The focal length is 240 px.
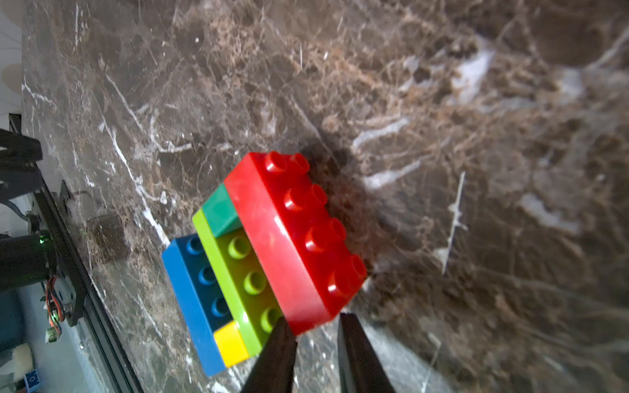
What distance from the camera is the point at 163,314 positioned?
206 mm

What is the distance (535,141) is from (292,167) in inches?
3.18

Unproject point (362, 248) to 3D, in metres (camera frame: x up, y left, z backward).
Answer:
(-0.021, -0.021, -0.104)

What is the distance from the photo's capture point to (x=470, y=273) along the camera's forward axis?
0.275 ft

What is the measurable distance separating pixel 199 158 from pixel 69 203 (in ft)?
0.949

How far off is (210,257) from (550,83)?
13.5 cm

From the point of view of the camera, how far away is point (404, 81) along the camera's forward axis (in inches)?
3.50

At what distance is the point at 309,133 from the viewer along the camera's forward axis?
0.113 meters

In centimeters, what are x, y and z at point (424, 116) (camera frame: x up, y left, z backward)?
(2.7, -4.0, -8.6)

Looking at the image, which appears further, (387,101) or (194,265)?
(194,265)

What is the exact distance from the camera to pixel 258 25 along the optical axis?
4.82 inches

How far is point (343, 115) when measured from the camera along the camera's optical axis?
0.103m

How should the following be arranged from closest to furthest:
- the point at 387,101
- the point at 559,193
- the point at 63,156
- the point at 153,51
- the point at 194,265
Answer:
1. the point at 559,193
2. the point at 387,101
3. the point at 194,265
4. the point at 153,51
5. the point at 63,156

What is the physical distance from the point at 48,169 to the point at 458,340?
52.2 cm

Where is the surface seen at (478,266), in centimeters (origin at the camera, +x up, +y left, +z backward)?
(-2.3, -5.7, -8.2)

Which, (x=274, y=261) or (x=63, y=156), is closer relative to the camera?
(x=274, y=261)

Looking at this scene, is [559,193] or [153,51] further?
[153,51]

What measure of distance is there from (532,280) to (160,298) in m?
0.246

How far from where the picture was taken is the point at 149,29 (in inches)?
6.95

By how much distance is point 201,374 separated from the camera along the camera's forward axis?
18.4 cm

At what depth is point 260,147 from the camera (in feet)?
0.425

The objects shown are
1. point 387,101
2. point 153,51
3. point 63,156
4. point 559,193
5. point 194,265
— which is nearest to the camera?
point 559,193

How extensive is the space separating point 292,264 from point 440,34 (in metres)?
0.090
